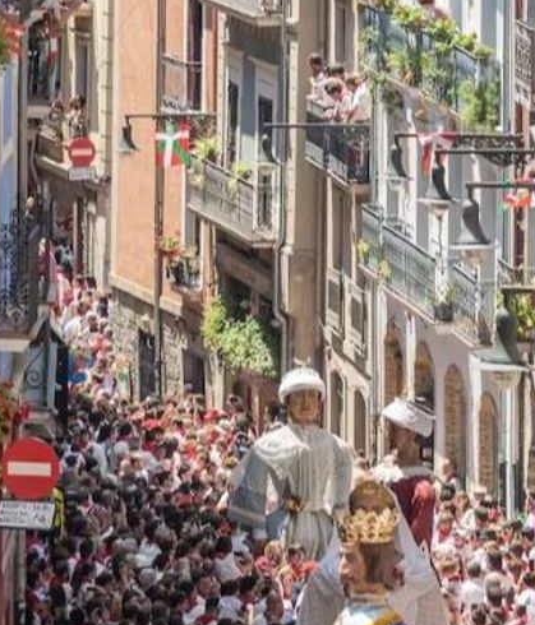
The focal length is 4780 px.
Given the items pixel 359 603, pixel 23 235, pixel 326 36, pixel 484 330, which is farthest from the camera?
pixel 326 36

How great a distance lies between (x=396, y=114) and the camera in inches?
2673

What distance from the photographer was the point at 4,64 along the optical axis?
34.8 m

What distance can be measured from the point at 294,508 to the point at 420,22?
32176 millimetres

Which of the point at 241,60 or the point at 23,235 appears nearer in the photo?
the point at 23,235

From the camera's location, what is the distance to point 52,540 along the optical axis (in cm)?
5229

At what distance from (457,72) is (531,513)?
933 centimetres

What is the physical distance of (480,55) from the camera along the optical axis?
61.2 m

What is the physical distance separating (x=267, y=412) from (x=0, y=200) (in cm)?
2608

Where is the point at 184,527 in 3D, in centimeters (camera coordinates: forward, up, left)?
(5159, -232, 90)

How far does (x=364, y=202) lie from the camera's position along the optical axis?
70006 mm

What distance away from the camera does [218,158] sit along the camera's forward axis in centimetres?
7829

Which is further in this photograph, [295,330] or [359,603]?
[295,330]

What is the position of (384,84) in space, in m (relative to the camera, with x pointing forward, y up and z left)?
(67.70, 3.22, -1.66)

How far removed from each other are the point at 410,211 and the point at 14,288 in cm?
2052

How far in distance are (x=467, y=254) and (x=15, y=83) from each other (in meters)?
10.8

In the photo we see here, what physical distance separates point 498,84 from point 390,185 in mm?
8004

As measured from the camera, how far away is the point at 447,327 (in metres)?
62.4

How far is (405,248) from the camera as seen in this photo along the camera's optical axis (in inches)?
2581

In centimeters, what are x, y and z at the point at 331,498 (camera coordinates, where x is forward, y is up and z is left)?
(3299, -128, -44)

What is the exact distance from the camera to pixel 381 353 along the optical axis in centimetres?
6886

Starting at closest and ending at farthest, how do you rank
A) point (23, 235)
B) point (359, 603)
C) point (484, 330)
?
point (359, 603), point (23, 235), point (484, 330)

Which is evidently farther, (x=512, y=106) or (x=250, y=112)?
(x=250, y=112)
